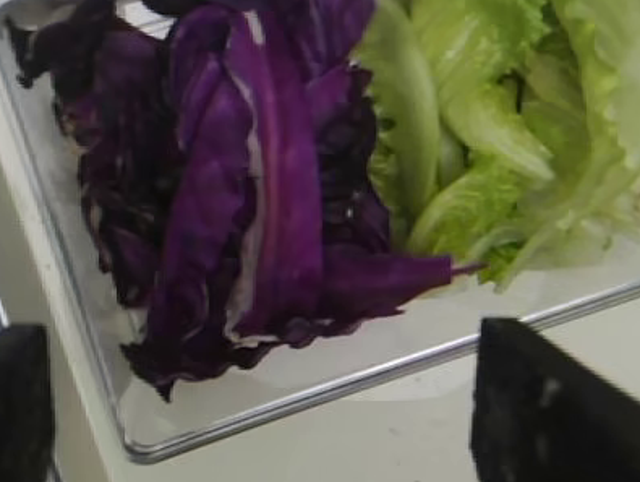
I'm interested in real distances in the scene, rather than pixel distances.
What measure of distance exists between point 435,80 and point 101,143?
0.099m

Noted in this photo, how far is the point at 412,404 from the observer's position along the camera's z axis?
29.0 cm

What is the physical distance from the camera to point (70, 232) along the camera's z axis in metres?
0.253

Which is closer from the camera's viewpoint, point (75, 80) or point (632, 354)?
point (75, 80)

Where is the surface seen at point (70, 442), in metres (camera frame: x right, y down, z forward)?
(-0.081, 0.065, 0.257)

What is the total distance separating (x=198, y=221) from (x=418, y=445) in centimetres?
12.3

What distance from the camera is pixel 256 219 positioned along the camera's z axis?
22.9cm

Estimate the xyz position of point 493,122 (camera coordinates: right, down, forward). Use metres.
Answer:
(0.051, -0.035, 0.240)

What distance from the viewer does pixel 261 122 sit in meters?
0.223

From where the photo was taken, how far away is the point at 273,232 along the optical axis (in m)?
0.226

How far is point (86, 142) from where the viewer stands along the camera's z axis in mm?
226

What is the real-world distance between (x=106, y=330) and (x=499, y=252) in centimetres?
13.0

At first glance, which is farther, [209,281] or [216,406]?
[216,406]

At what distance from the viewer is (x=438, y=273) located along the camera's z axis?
0.243 metres

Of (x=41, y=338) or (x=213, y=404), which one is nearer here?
(x=41, y=338)

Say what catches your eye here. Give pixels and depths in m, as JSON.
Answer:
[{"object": "lettuce", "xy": [517, 86], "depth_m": 0.244}, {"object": "purple cabbage", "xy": [243, 167], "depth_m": 0.227}]

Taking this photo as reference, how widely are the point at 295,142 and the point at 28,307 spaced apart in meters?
0.102

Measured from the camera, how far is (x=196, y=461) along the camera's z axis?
0.912 feet
